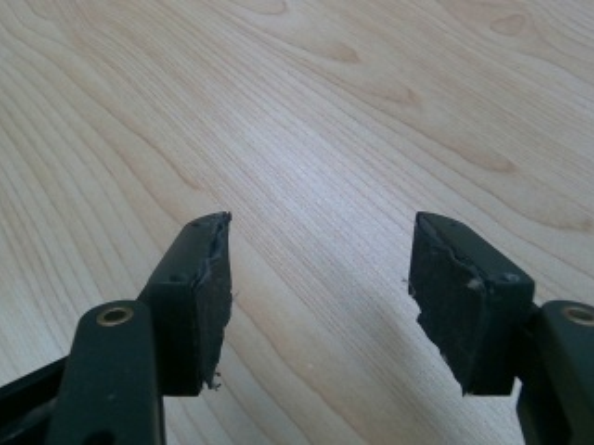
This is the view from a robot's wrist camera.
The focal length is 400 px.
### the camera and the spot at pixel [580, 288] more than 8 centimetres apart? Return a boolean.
true

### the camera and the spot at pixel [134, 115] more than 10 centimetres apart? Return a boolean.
true

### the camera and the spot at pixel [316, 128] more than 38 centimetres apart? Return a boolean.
false

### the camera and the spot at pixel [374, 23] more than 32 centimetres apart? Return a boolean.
false

